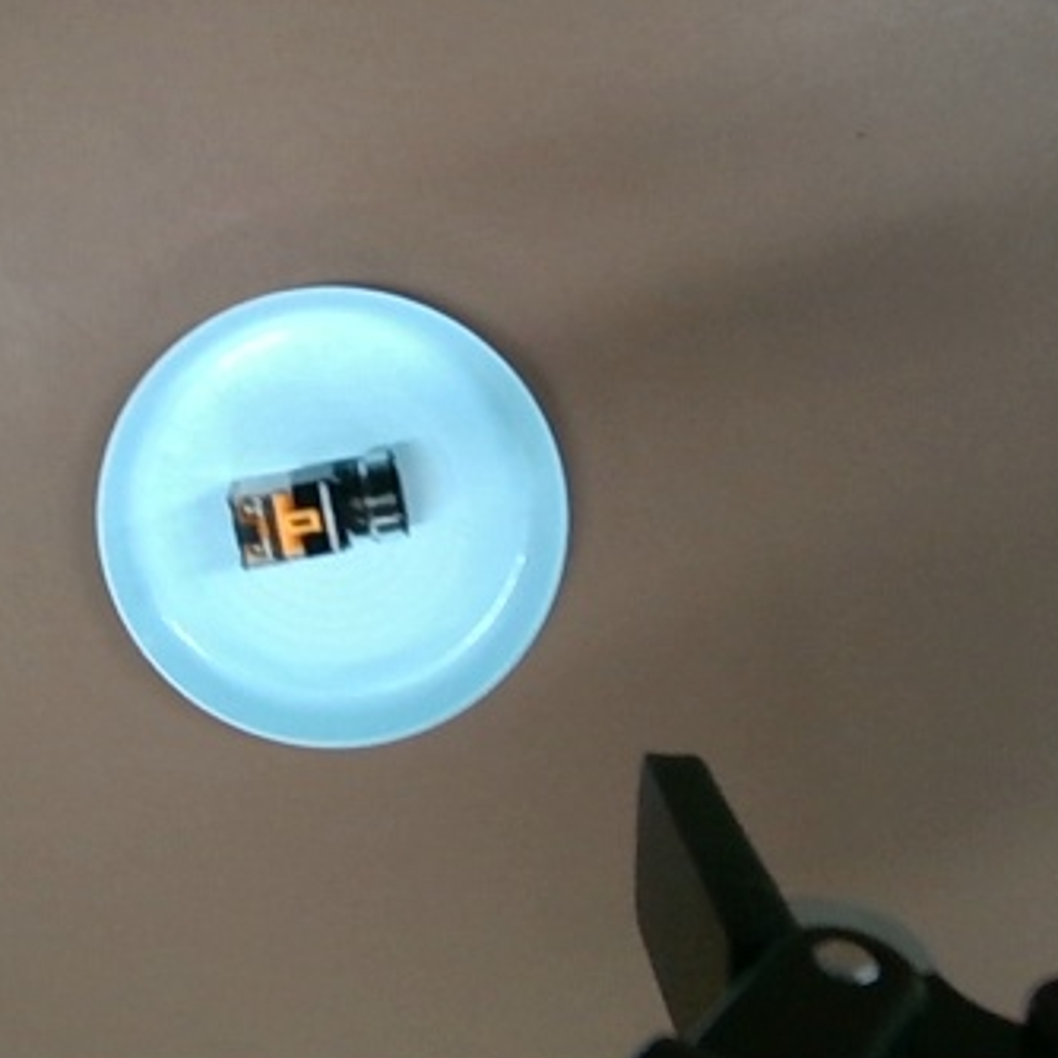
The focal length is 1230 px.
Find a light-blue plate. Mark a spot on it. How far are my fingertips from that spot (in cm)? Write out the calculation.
Where the fingertips would meet: at (278, 819), depth ~ 16.4 cm
Light-blue plate: at (362, 644), depth ~ 50.0 cm
Ahead = object depth - fingertip depth = 50.0 - 16.4 = 33.6 cm
Right of the fingertips ~ 1.3 cm
Down from the fingertips ~ 5.5 cm
Straight-line distance = sqrt(ahead**2 + right**2 + down**2) = sqrt(33.6**2 + 1.3**2 + 5.5**2) = 34.1 cm
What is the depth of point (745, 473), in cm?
49.9
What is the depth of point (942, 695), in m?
0.508
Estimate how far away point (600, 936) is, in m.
0.520
